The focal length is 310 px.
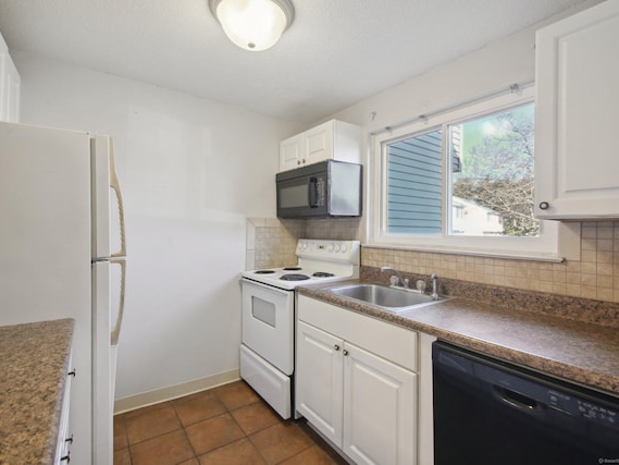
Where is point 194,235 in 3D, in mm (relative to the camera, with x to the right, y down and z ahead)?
(-889, 26, 2415)

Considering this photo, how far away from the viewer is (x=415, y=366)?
4.26ft

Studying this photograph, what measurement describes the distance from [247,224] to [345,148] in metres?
1.03

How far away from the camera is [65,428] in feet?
3.16

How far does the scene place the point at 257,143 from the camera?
9.00 ft

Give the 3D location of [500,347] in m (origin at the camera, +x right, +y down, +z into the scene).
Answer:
(0.63, 0.38, 1.03)

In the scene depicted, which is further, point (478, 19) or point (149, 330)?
point (149, 330)

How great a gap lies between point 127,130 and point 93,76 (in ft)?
1.21

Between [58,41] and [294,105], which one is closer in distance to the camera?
[58,41]

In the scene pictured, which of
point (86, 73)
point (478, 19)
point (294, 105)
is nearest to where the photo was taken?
point (478, 19)

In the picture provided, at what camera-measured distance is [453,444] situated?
116cm

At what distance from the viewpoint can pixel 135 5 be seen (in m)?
1.44

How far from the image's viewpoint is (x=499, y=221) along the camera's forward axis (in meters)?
1.76

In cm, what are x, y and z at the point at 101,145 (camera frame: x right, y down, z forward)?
(-83, -35, 125)

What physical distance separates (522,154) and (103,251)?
206cm

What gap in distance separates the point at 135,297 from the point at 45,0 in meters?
1.68

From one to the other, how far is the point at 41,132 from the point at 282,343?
1649 millimetres

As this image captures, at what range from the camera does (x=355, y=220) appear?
257 centimetres

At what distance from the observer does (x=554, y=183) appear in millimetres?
1182

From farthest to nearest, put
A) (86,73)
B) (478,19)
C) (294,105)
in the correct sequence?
(294,105) > (86,73) > (478,19)

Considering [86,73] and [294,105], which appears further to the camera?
[294,105]

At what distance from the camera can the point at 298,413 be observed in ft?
6.67

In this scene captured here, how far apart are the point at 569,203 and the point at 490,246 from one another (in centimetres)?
64
